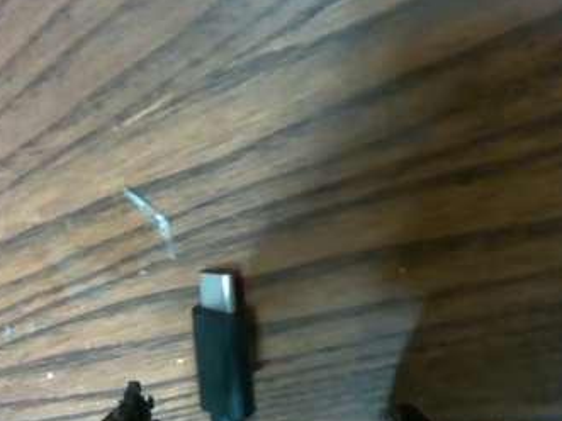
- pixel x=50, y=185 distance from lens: 4.5 in
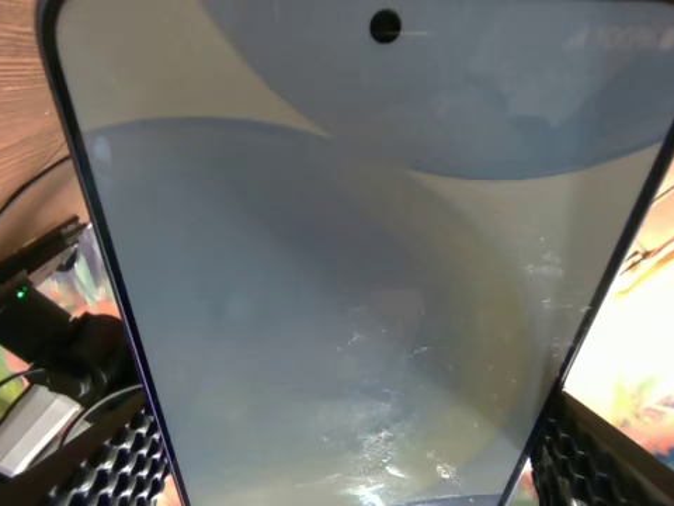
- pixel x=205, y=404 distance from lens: 3.3 in
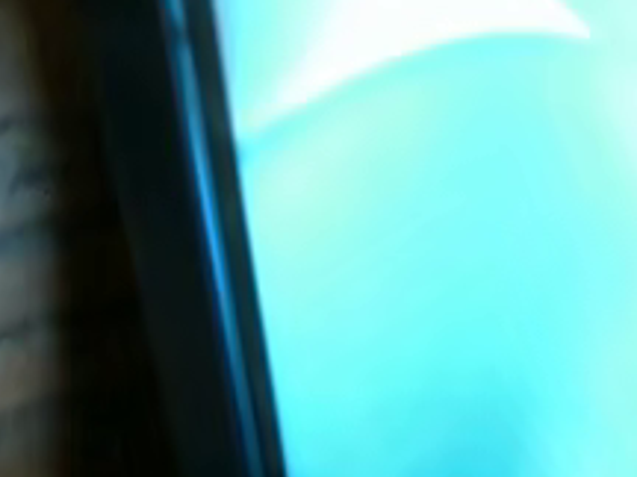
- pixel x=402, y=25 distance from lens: 2.5 in
